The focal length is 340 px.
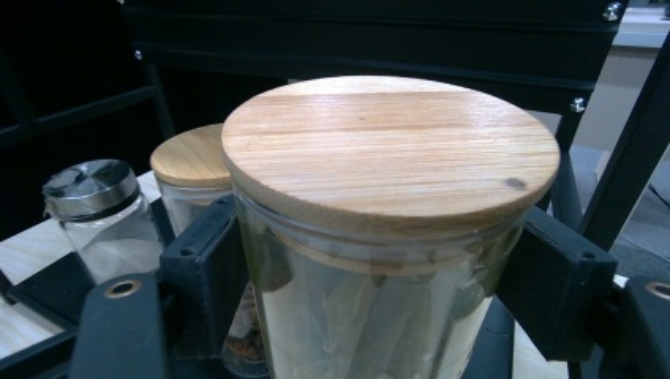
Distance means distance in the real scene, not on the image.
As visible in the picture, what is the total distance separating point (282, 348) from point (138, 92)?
36.0 centimetres

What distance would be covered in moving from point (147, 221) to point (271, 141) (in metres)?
0.245

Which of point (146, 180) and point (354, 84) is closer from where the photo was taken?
point (354, 84)

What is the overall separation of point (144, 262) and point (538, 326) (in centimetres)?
28.0

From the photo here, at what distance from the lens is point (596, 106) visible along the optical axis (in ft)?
3.888

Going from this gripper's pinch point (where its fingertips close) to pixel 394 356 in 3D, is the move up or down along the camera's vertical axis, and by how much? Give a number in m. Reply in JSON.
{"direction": "down", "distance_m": 0.026}

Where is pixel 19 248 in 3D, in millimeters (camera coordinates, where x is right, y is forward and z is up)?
(-323, 351, -61)

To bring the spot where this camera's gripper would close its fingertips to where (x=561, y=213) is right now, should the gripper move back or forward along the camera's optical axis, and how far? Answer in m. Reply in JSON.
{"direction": "forward", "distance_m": 0.057}

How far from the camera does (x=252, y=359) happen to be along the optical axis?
8.71 inches

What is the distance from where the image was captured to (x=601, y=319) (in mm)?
68

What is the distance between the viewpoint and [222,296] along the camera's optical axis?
0.076 meters

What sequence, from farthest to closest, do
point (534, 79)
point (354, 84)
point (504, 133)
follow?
point (534, 79) > point (354, 84) > point (504, 133)

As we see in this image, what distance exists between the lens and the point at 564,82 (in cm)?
20.5

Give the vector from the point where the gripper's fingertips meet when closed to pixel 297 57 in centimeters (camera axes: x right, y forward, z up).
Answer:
(-3.8, 16.4, 11.3)

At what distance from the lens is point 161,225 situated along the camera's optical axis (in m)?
0.371

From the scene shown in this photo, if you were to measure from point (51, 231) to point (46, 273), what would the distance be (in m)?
0.089

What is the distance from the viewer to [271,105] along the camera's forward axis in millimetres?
83

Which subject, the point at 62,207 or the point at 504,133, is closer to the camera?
the point at 504,133

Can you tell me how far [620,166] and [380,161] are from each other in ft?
0.324

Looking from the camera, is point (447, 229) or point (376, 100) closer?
point (447, 229)

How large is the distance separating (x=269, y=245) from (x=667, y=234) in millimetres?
1894

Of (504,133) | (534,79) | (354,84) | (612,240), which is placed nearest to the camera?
(504,133)

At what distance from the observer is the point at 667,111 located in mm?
100

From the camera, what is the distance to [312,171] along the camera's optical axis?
59mm

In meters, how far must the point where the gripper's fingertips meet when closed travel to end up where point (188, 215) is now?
0.090

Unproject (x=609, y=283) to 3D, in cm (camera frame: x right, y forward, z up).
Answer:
(5.5, 6.8, -1.9)

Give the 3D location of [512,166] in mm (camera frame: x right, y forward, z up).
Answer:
(32, 61, 4)
